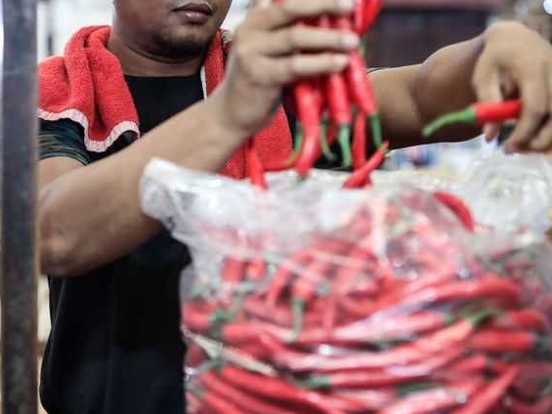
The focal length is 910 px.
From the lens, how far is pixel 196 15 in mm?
1707

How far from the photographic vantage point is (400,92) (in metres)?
1.78

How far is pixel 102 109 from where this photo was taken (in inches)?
64.1

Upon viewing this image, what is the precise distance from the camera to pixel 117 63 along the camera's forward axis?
5.54 ft

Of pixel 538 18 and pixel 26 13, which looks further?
pixel 538 18

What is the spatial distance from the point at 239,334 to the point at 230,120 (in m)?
0.27

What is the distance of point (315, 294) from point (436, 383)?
0.16 m

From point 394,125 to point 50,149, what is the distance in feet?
2.26

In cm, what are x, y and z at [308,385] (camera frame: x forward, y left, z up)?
(101, -3, -20)

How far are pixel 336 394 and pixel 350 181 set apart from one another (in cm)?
29

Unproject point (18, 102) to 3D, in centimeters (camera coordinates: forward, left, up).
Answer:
(109, 31, 13)

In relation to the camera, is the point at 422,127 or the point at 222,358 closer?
the point at 222,358

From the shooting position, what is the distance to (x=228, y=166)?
5.58 ft

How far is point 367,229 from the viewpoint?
1049mm

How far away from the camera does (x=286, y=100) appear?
1240 millimetres

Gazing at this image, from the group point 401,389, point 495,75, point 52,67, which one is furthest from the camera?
point 52,67

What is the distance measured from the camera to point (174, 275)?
1.62 meters

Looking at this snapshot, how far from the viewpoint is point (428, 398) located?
1.01m

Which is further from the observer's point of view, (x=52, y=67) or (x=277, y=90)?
(x=52, y=67)

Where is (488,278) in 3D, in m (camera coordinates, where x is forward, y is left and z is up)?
(1.06, -0.23, -0.08)

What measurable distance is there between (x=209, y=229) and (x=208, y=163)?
0.11m

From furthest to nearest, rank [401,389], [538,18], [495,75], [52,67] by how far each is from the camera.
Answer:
[538,18]
[52,67]
[495,75]
[401,389]

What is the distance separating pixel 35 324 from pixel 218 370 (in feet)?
0.79
